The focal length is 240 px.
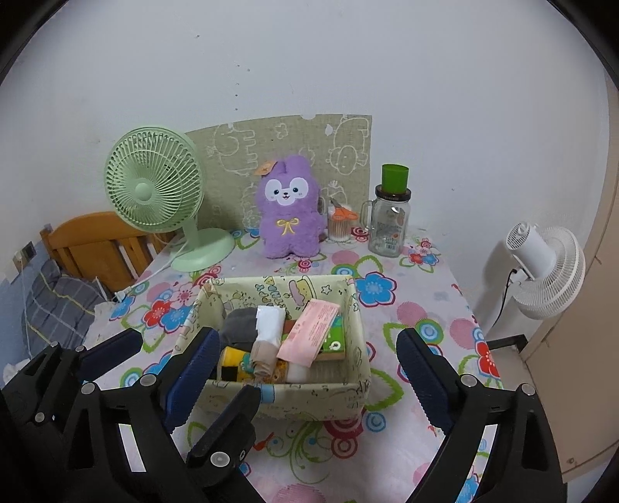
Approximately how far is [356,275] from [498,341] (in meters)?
1.126

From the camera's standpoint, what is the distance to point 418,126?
1.441 ft

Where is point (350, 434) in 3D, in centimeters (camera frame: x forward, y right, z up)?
(21.7, 4.8, -19.3)

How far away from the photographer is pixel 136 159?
29.7 cm

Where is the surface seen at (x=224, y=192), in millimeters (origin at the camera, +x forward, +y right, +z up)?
(571, -216, 187)

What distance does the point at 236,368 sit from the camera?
229 mm

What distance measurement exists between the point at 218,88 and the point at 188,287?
1.490 feet

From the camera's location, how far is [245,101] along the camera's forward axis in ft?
1.420

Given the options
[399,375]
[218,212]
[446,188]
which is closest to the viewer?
[399,375]

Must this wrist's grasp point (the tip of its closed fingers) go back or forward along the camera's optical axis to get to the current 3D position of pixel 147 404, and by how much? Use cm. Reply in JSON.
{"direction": "back", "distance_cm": 7.4}

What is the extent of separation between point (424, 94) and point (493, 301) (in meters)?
0.800

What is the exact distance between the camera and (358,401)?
194 millimetres

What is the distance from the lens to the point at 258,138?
48.6 centimetres

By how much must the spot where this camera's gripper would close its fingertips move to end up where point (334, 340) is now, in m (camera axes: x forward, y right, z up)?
(0.126, 0.029, -0.047)

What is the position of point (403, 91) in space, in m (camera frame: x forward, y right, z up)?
(0.393, 0.213, 0.386)

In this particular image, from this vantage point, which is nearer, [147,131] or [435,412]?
[435,412]

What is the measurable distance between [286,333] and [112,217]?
0.726m

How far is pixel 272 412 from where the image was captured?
208 millimetres

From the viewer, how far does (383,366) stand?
28.8cm

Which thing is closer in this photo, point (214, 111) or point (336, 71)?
point (336, 71)

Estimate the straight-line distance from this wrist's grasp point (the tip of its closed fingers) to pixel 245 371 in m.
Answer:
0.145

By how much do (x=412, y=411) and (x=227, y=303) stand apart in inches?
11.31

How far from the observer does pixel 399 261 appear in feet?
1.553

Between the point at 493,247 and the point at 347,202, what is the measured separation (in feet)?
1.688

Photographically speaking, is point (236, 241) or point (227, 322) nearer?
point (227, 322)

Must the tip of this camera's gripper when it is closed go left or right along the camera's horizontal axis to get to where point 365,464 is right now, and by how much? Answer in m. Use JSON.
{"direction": "right", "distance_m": 0.061}

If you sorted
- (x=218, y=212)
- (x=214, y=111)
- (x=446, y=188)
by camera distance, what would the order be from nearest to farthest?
1. (x=214, y=111)
2. (x=446, y=188)
3. (x=218, y=212)
